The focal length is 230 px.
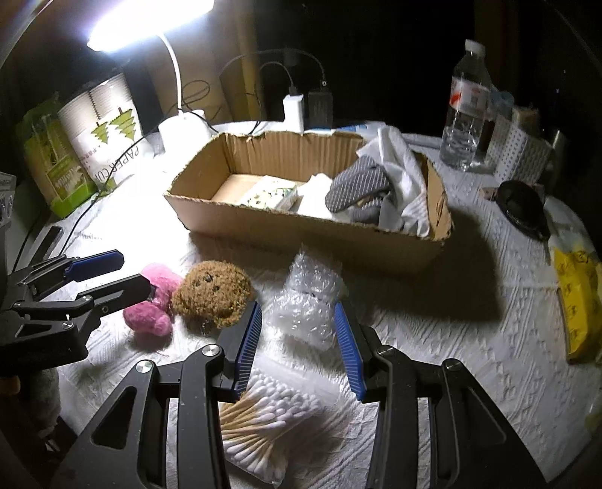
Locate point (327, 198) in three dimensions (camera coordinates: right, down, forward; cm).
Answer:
(2.8, -4.6, 22.1)

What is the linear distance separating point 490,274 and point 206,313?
0.289 meters

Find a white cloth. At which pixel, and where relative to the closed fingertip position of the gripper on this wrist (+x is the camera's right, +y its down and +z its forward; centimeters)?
(399, 166), offset (10.5, -12.0, 8.8)

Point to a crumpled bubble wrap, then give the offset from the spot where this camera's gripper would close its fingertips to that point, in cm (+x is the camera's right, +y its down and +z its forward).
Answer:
[310,301], offset (0.8, 0.3, 3.3)

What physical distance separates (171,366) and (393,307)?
0.572 feet

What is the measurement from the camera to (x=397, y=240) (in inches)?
6.04

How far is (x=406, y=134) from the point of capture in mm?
379

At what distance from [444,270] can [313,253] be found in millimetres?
140

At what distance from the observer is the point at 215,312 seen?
6.58 inches

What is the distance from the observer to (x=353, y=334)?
0.288 feet

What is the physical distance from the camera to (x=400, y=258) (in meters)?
0.173

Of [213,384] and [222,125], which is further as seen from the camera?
[222,125]

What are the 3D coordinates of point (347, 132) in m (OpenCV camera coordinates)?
(0.054, -0.126, 0.232)

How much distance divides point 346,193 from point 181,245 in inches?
7.49

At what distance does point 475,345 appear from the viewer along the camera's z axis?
149 millimetres

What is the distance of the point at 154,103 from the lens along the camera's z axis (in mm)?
432

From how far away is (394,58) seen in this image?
1.178 feet

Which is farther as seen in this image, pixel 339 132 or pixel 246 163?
pixel 246 163

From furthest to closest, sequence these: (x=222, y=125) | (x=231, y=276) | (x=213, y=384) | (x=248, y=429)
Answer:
(x=222, y=125) > (x=231, y=276) > (x=248, y=429) > (x=213, y=384)
